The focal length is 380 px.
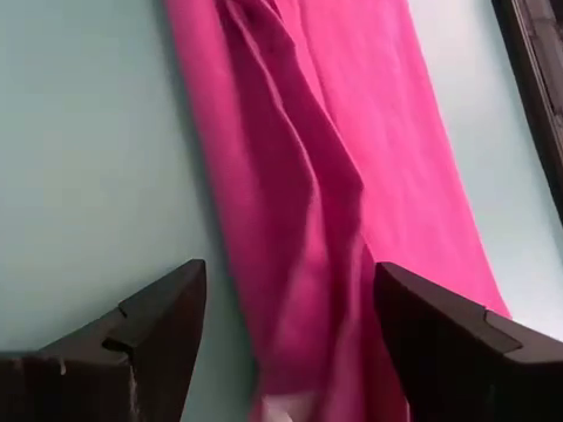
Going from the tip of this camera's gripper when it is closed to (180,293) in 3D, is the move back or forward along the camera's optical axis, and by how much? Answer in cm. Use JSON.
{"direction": "back", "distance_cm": 3.0}

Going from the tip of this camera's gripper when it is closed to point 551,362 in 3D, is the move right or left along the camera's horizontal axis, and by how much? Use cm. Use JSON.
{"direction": "right", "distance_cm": 3.4}

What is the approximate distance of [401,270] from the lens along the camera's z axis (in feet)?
0.32

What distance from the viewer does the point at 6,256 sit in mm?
88

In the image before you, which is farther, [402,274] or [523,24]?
[523,24]

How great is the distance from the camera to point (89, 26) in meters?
0.11

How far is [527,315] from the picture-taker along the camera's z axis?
280 mm

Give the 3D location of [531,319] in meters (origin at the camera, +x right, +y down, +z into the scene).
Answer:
(0.179, 0.078, 0.284)

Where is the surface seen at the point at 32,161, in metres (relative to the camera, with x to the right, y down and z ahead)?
(-0.066, -0.013, 0.096)

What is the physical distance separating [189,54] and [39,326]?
96 mm

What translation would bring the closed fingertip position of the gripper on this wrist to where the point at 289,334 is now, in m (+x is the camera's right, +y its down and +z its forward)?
(0.000, 0.020, 0.012)

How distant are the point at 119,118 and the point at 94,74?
1.5cm

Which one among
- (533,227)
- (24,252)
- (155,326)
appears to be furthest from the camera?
(533,227)

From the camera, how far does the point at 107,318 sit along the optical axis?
0.07 meters

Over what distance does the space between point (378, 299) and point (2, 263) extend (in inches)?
3.75

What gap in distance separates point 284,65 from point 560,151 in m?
0.35

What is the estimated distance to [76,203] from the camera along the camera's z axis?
0.10m

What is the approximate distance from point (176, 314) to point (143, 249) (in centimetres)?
4.3

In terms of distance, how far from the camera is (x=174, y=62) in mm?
131

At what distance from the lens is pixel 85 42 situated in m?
0.11

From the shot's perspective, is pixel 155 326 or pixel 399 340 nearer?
pixel 155 326

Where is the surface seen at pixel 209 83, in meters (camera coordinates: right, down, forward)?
(-0.025, -0.043, 0.128)

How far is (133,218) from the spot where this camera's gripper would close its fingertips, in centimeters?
5.0

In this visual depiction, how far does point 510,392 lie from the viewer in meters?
0.06

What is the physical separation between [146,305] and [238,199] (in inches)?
2.31

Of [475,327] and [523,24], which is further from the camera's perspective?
[523,24]

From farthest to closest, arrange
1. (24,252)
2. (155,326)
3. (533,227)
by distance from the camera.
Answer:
(533,227)
(24,252)
(155,326)
